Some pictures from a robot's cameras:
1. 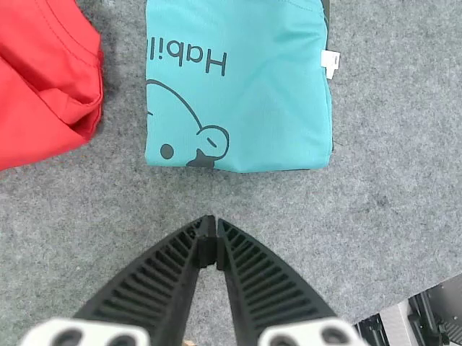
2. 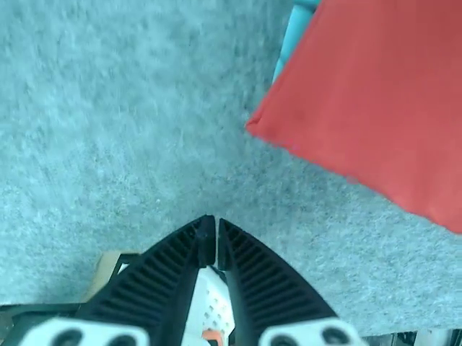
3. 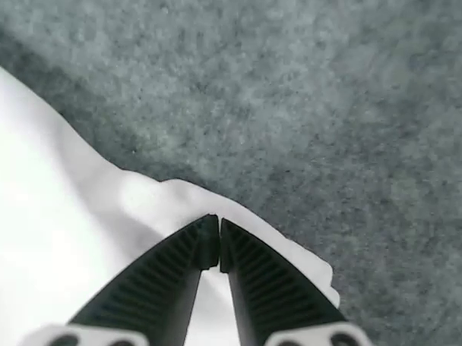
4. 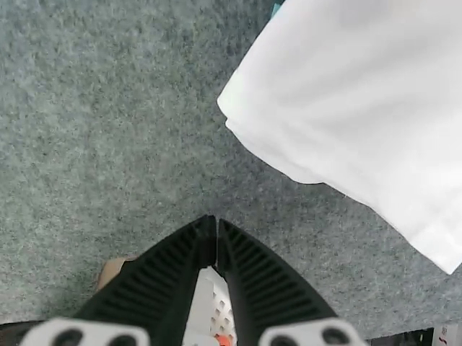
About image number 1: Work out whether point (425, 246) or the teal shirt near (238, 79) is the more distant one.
Point (425, 246).

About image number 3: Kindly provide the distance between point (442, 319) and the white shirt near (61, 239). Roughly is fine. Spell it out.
Sixteen centimetres.

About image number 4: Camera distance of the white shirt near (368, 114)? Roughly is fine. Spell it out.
Fifteen centimetres.

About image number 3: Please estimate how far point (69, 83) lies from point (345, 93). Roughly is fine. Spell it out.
Ten centimetres.

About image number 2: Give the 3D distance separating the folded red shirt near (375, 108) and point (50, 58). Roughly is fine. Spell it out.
Eighteen centimetres.

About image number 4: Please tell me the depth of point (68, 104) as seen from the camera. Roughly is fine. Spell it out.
Twenty centimetres.

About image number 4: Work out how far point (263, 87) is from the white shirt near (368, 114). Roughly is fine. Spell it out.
Five centimetres.

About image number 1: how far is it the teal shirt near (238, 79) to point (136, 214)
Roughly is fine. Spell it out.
Fourteen centimetres.

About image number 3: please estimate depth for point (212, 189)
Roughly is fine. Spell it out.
Thirteen centimetres.

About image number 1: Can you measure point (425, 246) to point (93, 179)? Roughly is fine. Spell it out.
Thirty-three centimetres.

